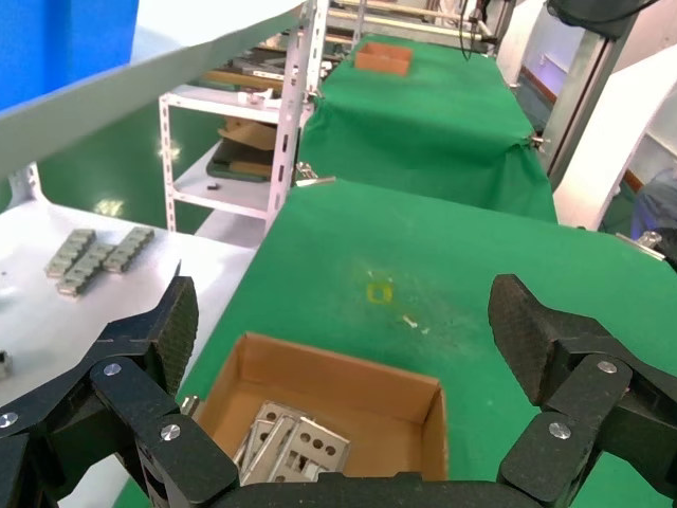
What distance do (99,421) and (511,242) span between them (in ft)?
2.262

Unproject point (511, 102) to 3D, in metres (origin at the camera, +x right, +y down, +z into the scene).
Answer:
(0.534, -0.471, 1.464)

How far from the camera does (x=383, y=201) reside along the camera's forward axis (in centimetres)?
75.3

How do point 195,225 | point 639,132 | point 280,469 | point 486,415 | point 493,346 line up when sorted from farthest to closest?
point 195,225, point 639,132, point 493,346, point 486,415, point 280,469

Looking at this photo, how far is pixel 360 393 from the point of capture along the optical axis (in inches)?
15.94

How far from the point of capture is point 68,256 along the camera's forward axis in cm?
66.9

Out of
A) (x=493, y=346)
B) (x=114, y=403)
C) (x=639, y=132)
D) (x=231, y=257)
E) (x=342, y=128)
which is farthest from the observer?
(x=639, y=132)

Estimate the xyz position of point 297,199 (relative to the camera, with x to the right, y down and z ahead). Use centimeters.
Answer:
(-6.5, -8.5, 72.2)

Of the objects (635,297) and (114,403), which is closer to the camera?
(114,403)

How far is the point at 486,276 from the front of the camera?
0.624m

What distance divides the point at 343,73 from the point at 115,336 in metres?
1.459

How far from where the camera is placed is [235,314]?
19.35 inches

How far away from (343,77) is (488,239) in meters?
0.893

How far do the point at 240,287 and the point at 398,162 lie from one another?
2.839ft

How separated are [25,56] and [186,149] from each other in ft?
8.296

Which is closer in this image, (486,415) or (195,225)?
(486,415)

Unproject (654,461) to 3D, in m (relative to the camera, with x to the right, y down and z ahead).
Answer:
(0.069, 0.045, 0.103)

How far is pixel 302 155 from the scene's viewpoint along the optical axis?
1.292 metres

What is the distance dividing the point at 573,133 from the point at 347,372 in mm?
1636

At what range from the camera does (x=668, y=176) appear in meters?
2.989

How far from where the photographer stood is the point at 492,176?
50.49 inches

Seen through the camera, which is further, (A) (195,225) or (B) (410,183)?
(A) (195,225)

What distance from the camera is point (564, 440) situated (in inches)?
3.27
